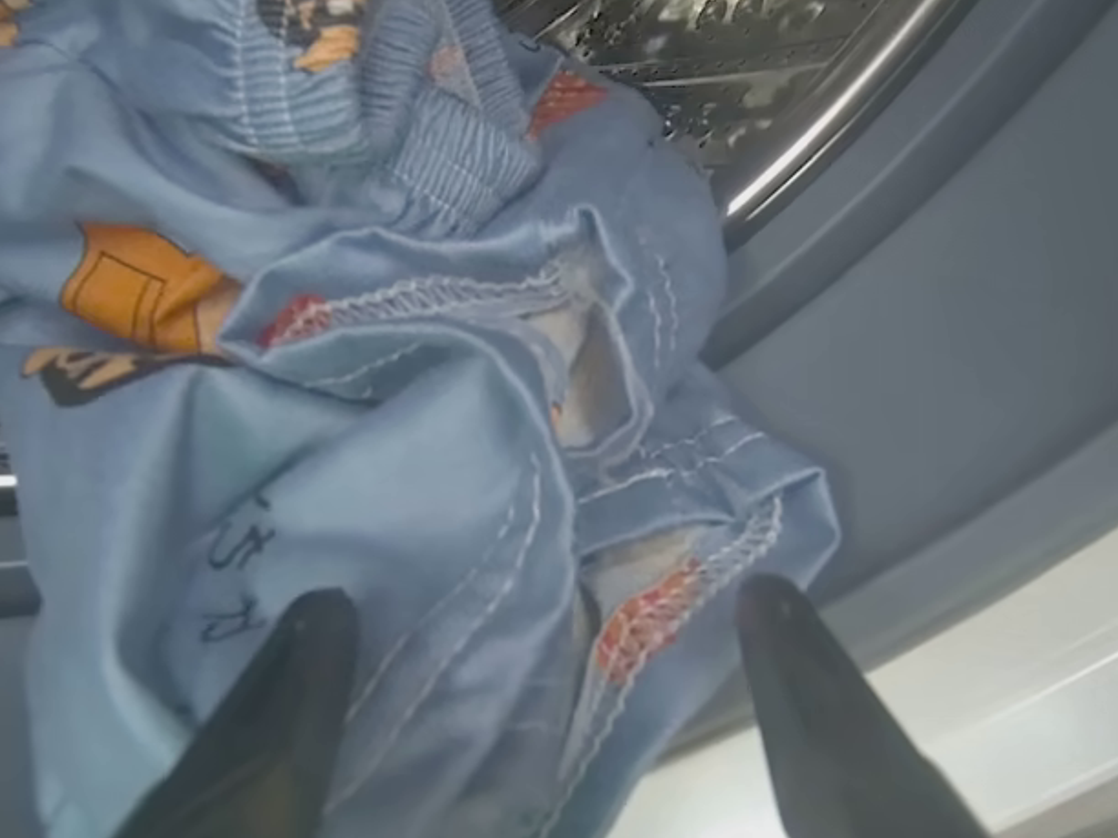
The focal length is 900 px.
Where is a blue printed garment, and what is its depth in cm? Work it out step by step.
Position in the image: (333, 234)
Edges: (19, 491), (709, 321)
Apparent size = √((709 − 19)² + (491 − 321)²) = 711 px
Real size ≈ 10.4 cm
Distance from the camera = focal length × real size / apparent size = 900 × 10.4 / 711 = 13.2 cm
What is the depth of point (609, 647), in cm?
11.7
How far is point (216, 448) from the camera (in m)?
0.115
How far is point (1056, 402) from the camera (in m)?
0.112
